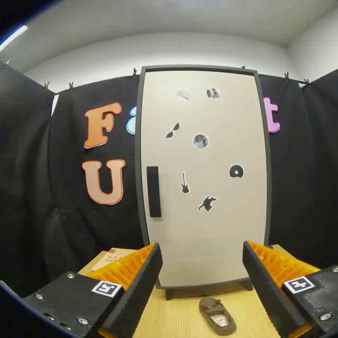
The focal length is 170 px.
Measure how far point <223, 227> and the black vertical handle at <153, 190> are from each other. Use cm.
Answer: Estimated: 23.8 cm.
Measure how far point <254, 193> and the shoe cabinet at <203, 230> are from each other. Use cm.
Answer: Estimated: 19.7 cm.
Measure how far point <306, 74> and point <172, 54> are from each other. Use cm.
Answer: Estimated: 109.3 cm.
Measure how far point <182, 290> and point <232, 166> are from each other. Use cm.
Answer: Estimated: 57.5 cm.
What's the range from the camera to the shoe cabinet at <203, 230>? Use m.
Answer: The camera is 0.476 m from the shoe cabinet at <203, 230>.
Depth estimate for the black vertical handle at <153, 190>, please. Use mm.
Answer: Estimated at 471 mm.
